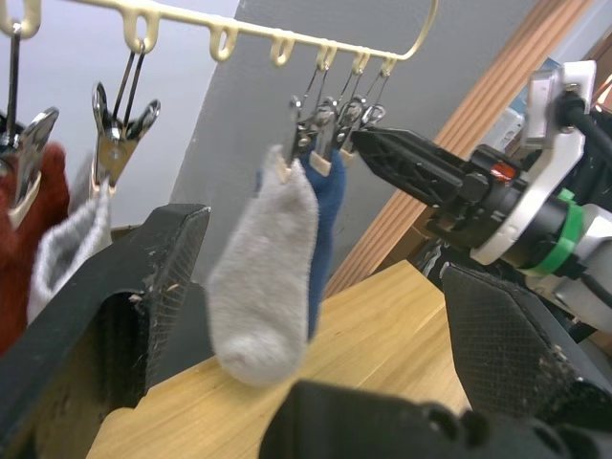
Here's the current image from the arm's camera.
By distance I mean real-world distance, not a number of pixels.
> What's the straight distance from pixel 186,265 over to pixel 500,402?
The real-world distance between pixel 186,265 and pixel 500,402 is approximately 0.072 m.
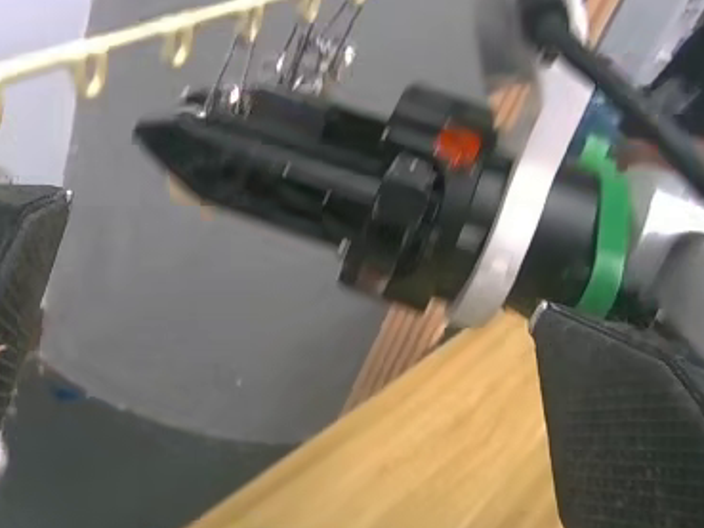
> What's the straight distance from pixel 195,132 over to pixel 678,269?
The real-world distance between pixel 195,132 and pixel 678,269 is approximately 0.152 m.
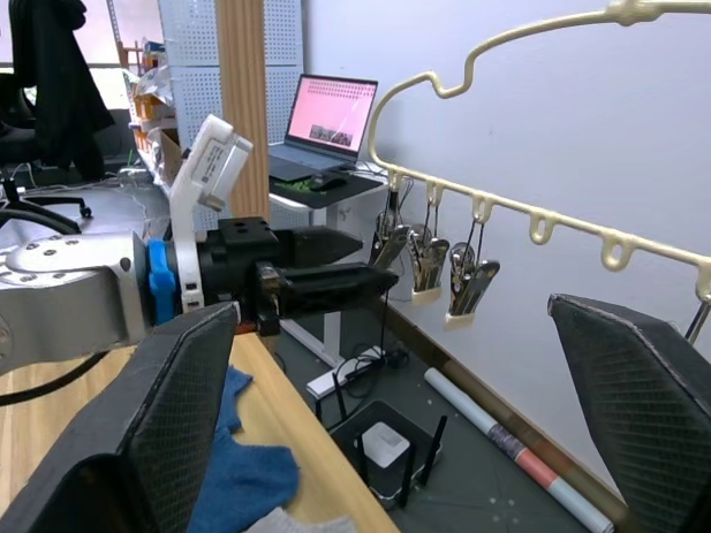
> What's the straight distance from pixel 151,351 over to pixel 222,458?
The real-world distance between pixel 151,351 and pixel 222,458 is approximately 0.366 m.
